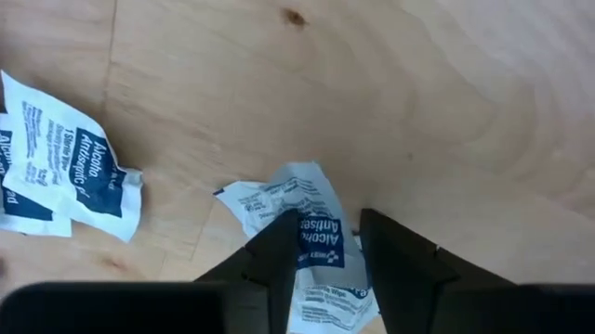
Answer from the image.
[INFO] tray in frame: NO
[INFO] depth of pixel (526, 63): 7.6 centimeters
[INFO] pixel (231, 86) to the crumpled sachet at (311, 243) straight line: 5.8 centimeters
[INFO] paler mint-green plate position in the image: no paler mint-green plate in this image
